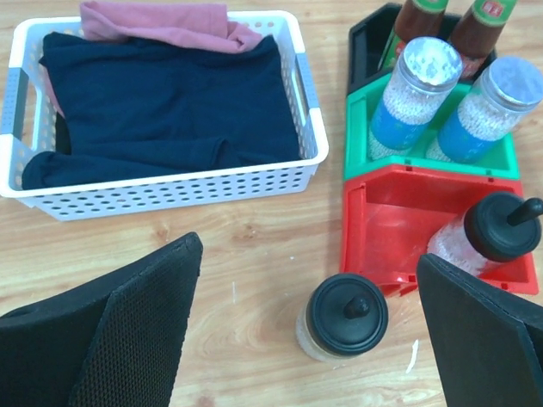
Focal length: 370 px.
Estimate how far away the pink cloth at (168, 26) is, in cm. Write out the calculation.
Actual size ≈ 17.6 cm
Edges: (82, 24), (251, 29)
Size in pixels = √((251 - 82)² + (29 - 24)²) = 169 px
Depth = focal length × actual size / size in pixels = 370 × 17.6 / 169 = 38.5 cm
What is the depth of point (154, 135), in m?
0.373
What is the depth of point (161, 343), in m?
0.109
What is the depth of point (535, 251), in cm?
44.6
